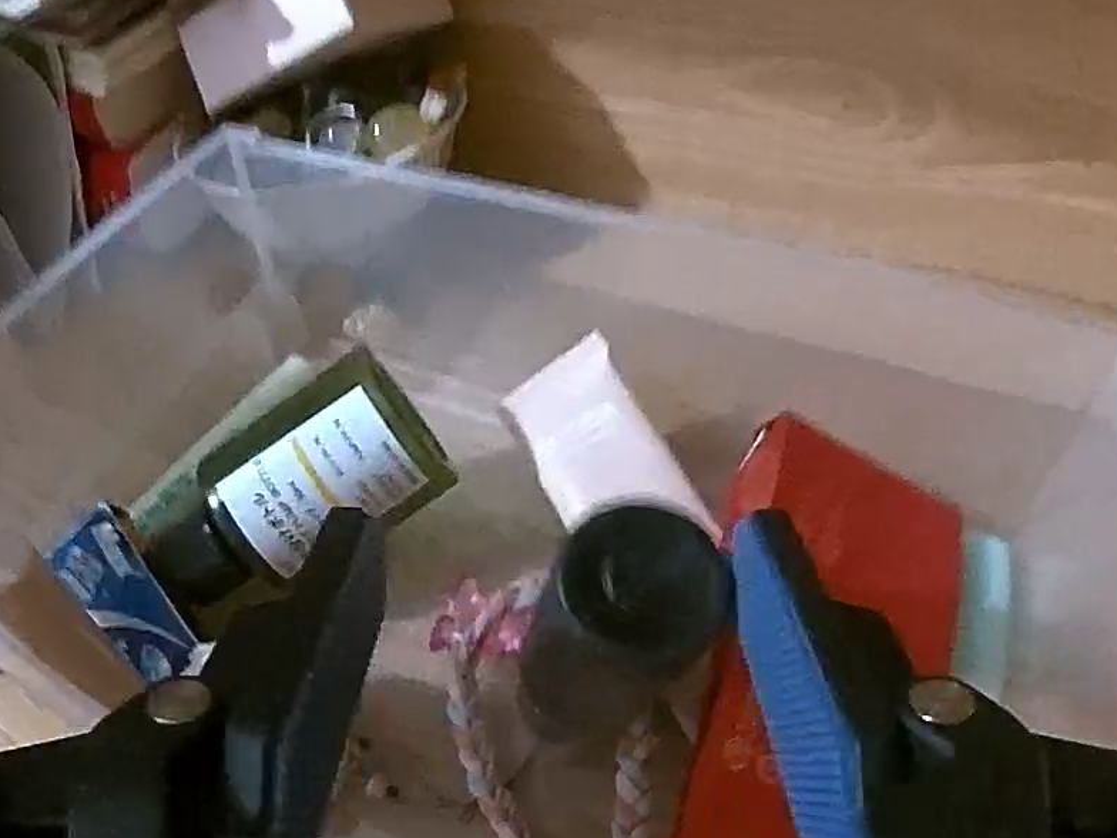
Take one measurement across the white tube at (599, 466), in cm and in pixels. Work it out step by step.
Physical size: about 3.0 cm
Endpoints: (547, 498), (656, 433)
Apparent size = sqrt((656 - 547)^2 + (498 - 433)^2) = 127 px
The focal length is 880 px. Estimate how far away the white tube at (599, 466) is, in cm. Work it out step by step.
Distance = focal length * physical size / apparent size = 880 * 3.0 / 127 = 20.8 cm
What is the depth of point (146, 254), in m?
0.228
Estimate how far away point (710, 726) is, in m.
0.140
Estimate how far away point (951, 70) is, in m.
0.266
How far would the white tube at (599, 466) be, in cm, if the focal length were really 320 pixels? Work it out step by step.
Distance = focal length * physical size / apparent size = 320 * 3.0 / 127 = 7.6 cm
